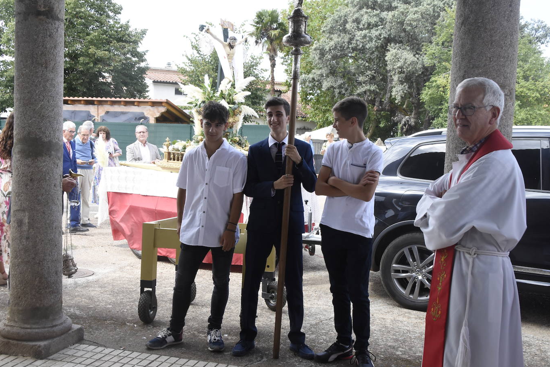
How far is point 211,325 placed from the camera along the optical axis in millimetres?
4070

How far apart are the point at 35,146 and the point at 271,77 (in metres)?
35.7

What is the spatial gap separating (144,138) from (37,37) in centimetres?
562

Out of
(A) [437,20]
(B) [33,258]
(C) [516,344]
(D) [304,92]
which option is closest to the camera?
(C) [516,344]

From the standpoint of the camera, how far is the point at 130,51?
35449mm

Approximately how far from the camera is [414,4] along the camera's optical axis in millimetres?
30213

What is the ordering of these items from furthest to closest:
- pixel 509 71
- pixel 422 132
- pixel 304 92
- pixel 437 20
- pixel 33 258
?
pixel 304 92
pixel 437 20
pixel 422 132
pixel 33 258
pixel 509 71

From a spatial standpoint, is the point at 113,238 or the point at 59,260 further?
the point at 113,238

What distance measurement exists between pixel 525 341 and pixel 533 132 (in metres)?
2.01

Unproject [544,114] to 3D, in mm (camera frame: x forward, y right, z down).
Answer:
(27091, 14293, -3632)

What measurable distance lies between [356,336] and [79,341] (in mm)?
2178

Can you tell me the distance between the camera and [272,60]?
39.2 meters

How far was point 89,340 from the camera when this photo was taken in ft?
13.6

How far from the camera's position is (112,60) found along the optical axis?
34074mm

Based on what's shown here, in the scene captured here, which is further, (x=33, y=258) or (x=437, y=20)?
(x=437, y=20)

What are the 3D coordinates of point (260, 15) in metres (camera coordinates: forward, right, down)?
(37.84, -1.08, -12.40)

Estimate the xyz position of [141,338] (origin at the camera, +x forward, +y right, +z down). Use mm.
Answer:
(4220, -1103, 1274)

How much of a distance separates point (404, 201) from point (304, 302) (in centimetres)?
150

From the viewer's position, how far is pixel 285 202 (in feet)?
12.4

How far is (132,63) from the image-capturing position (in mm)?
35791

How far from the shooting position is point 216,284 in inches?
161

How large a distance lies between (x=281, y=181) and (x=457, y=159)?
1.22 metres

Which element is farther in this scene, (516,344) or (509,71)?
(509,71)
